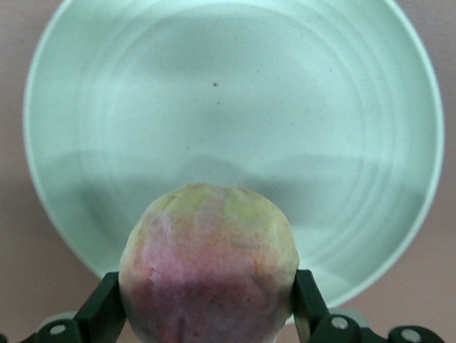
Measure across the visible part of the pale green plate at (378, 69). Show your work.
True span ≈ 21.8 cm
Opposite edges: (27, 83), (443, 135)
Apparent span = √((443 − 27)² + (135 − 83)²) = 419 px
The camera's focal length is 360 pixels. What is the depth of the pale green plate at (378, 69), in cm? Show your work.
Depth = focal length × true span / apparent span = 360 × 21.8 / 419 = 18.7 cm
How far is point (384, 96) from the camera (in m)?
0.188
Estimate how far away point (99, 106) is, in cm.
20.8
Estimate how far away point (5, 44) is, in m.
0.210
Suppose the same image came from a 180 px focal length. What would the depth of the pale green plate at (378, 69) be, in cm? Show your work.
Depth = focal length × true span / apparent span = 180 × 21.8 / 419 = 9.4 cm
